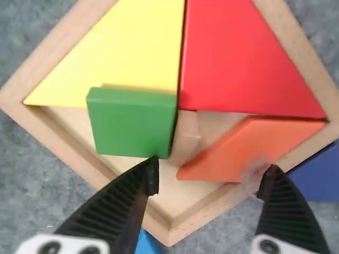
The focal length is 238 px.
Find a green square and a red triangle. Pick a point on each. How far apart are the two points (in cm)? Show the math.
Green square: pixel (132, 122), depth ≈ 10.3 cm
Red triangle: pixel (238, 63), depth ≈ 10.1 cm
Gap in the image plane ≈ 5.1 cm
Depth gap = 10.3 − 10.1 = 0.2 cm
Straight-line distance = √(gap in the image plane² + depth gap²) = √(5.1² + 0.2²) = 5.1 cm
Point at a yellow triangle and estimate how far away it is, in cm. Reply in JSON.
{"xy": [127, 58], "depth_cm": 10.1}
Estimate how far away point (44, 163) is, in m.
0.130
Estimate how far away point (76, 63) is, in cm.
10.1
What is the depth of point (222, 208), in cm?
13.2
